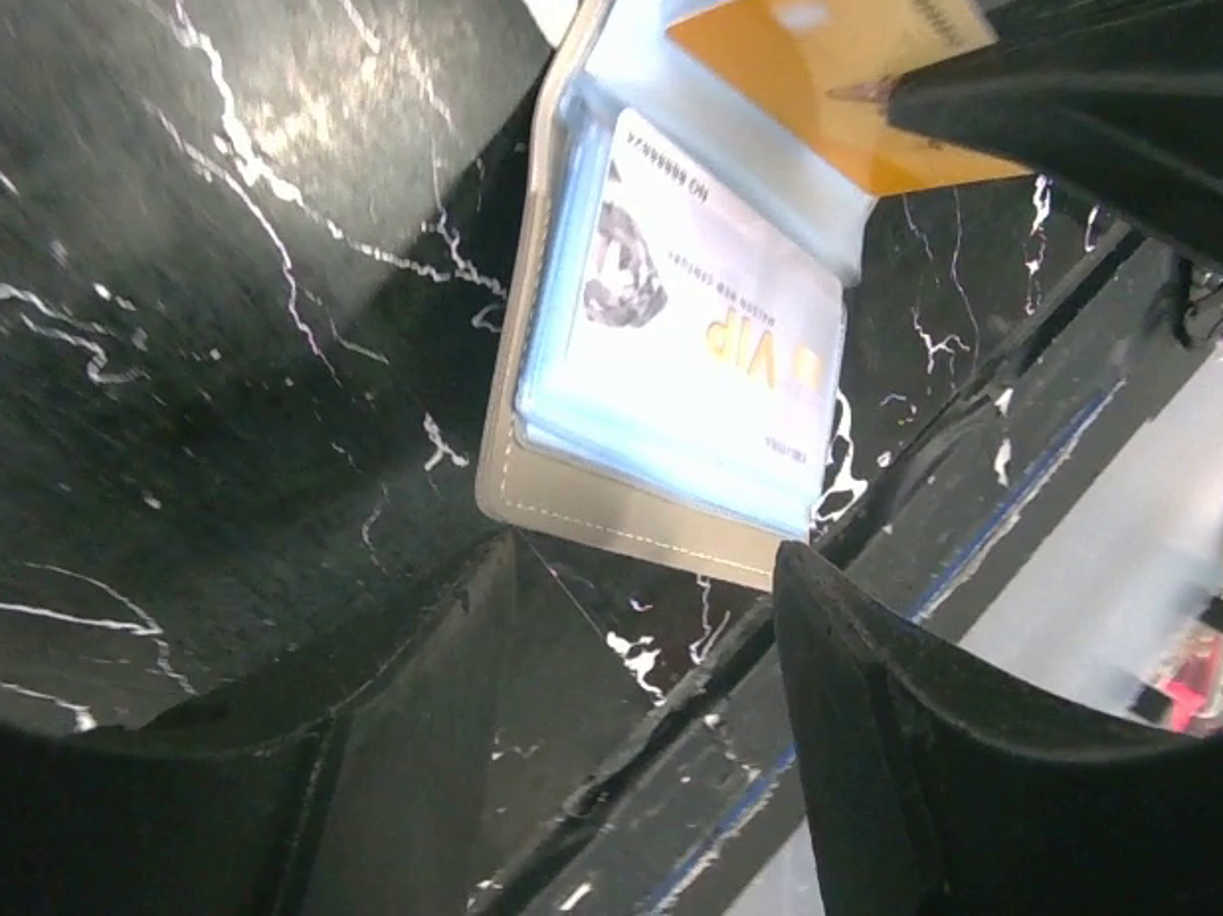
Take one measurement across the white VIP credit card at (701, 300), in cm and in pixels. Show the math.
True size ≈ 6.5 cm
Opposite edges: (655, 488), (729, 192)
Apparent size = √((729 − 655)² + (488 − 192)²) = 305 px
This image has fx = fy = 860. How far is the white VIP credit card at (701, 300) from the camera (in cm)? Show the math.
Depth = focal length × true size / apparent size = 860 × 6.5 / 305 = 18.3 cm
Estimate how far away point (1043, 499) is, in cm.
40.1
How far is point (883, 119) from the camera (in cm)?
18.5
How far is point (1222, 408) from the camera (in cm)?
52.5
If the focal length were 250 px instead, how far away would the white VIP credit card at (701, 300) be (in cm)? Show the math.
Depth = focal length × true size / apparent size = 250 × 6.5 / 305 = 5.3 cm
